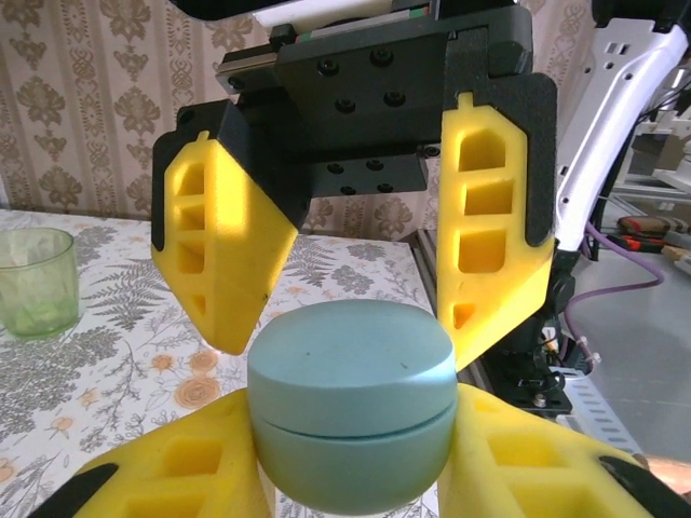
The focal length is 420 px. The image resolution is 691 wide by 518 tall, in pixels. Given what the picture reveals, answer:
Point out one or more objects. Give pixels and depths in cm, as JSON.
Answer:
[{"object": "charging case", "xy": [352, 404], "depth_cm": 6.3}]

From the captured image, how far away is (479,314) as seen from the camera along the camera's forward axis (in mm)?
95

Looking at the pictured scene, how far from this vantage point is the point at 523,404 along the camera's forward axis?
408 millimetres

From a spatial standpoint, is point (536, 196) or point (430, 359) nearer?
point (430, 359)

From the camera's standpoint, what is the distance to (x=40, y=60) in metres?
0.60

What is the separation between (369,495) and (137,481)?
3.4cm

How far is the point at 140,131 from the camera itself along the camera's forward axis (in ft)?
2.15

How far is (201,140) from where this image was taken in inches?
5.01

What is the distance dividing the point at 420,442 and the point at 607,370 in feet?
1.68

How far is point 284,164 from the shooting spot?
164 mm

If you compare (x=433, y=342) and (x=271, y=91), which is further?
(x=271, y=91)

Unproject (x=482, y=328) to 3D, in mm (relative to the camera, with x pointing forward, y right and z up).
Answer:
(95, 30, -16)

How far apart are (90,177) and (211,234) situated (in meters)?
0.70

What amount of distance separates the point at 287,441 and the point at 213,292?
6.5 cm

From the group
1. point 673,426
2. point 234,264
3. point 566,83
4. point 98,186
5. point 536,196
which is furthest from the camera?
point 98,186

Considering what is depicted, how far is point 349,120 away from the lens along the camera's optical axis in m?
0.14

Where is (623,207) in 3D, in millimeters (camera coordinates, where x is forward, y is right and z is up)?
(977, 643, 122)

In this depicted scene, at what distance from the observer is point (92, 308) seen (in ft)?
1.54
